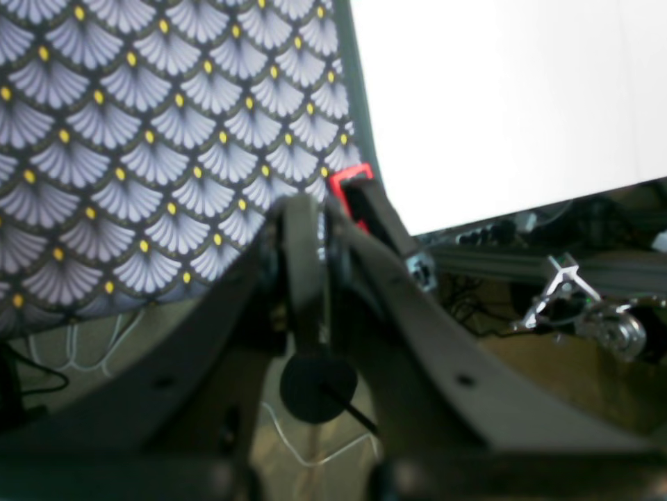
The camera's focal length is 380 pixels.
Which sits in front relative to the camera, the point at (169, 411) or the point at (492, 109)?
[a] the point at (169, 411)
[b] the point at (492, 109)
a
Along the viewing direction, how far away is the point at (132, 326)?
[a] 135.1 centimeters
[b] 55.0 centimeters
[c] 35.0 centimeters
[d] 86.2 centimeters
d
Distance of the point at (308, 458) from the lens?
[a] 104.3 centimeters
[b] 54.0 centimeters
a
